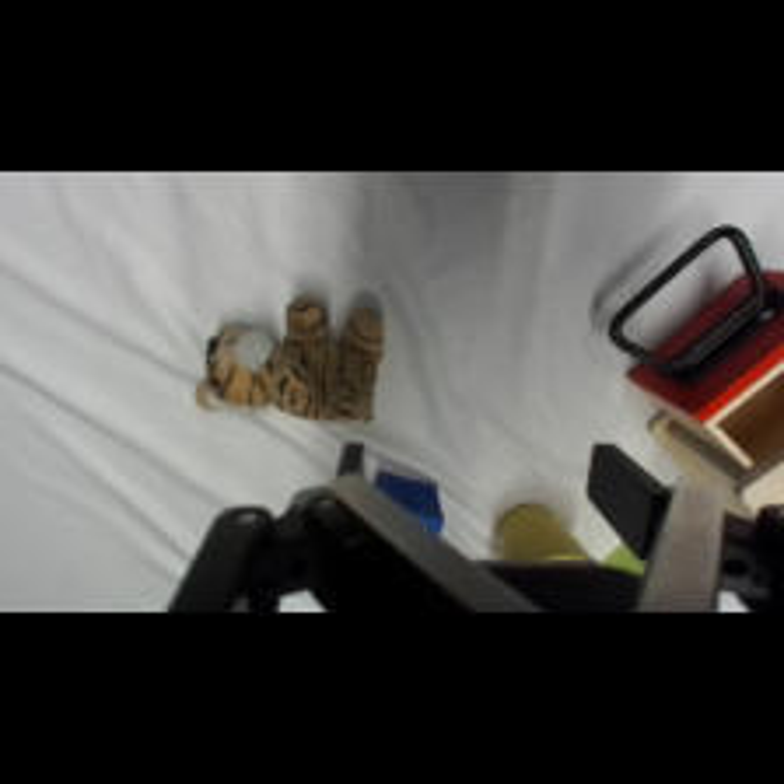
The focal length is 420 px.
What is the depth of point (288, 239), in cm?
31.7
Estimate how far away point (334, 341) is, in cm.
33.0
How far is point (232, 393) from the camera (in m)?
0.328
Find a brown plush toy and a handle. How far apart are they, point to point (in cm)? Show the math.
Brown plush toy: at (313, 376), depth ≈ 31.8 cm
Handle: at (761, 288), depth ≈ 28.7 cm
Gap across the image ≈ 31.5 cm
Depth gap = 31.8 - 28.7 = 3.1 cm
Total distance = sqrt(gap across the image^2 + depth gap^2) = sqrt(31.5^2 + 3.1^2) = 31.7 cm
